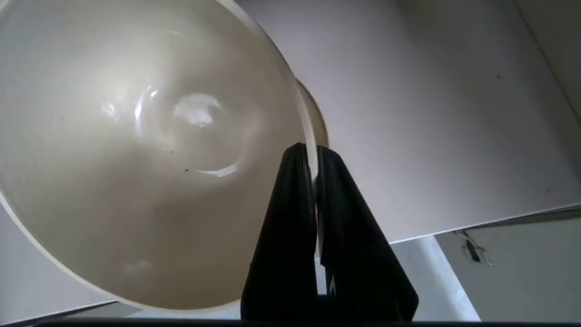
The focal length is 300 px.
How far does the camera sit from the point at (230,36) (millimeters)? 137
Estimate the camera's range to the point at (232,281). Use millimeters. 143
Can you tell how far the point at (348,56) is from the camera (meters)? 0.254
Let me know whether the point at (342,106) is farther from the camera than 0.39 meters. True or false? False.
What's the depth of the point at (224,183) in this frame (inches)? 6.7
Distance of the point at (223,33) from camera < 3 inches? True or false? False.
